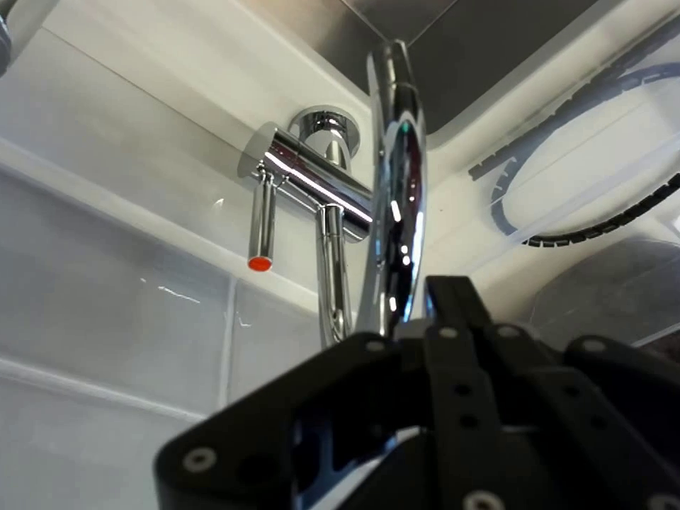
**camera distance: the surface at (x=161, y=401) less than the surface at (x=214, y=452)?
A: Yes B: No**
B

**I need to know which is nearer the camera, the surface at (x=159, y=40) or the surface at (x=528, y=103).
A: the surface at (x=528, y=103) B: the surface at (x=159, y=40)**
B

**From where the camera is, is the surface at (x=618, y=311) the more distant one compared to the surface at (x=188, y=51)?
A: Yes B: No**
A

**Distance between the surface at (x=671, y=30) and the surface at (x=214, y=452) please
A: 174 mm B: 79 mm C: 382 mm D: 36 mm**
C

**Camera-to-surface at (x=671, y=30) range?
A: 3254 mm B: 1519 mm C: 331 mm D: 709 mm**
C

